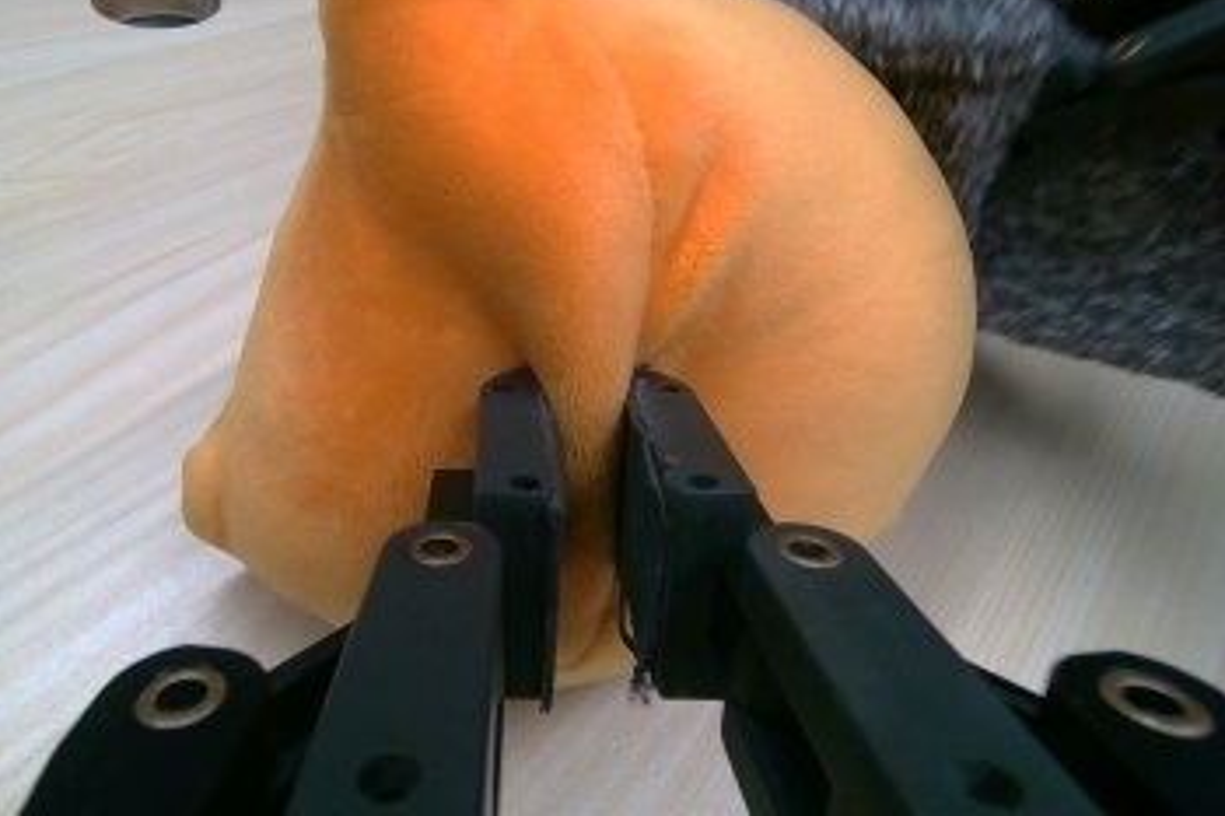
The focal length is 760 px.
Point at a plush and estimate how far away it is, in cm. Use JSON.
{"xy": [621, 183], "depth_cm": 9.0}
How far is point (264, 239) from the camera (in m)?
0.228
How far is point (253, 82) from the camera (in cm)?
28.2
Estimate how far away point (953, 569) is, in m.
0.191
